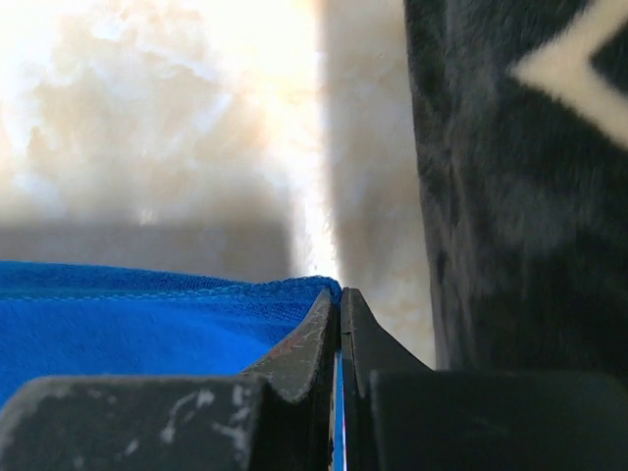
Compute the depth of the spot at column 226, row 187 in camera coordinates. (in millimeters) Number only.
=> 220
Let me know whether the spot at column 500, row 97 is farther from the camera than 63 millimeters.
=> yes
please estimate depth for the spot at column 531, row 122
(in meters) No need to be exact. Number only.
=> 0.10
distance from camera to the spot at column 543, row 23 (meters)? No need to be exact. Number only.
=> 0.09
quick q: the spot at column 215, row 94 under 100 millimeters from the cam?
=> no
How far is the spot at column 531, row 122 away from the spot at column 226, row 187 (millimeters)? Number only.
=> 156
